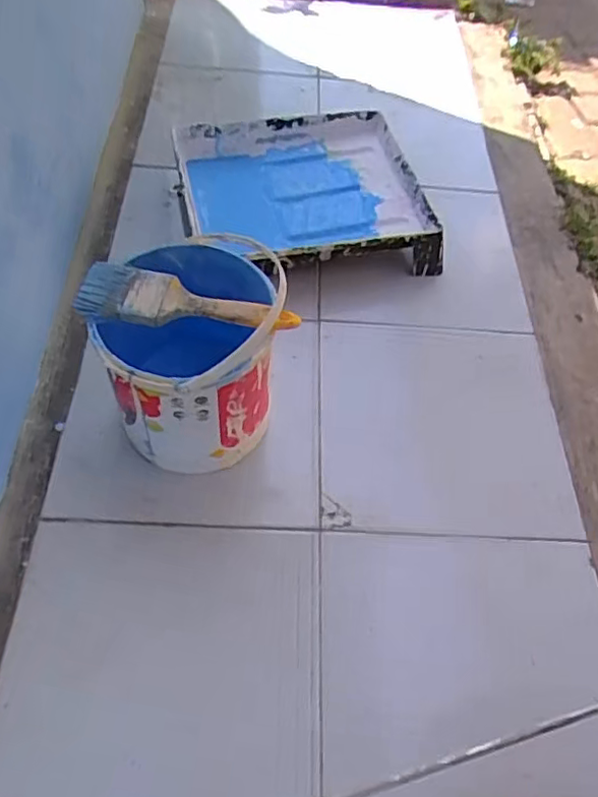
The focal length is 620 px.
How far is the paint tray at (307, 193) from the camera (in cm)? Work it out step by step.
Opposite edges: (180, 213), (435, 213)
True size ≈ 38.0 cm
Apparent size = 435 − 180 = 255 px
Distance from the camera = focal length × true size / apparent size = 620 × 38.0 / 255 = 92.4 cm
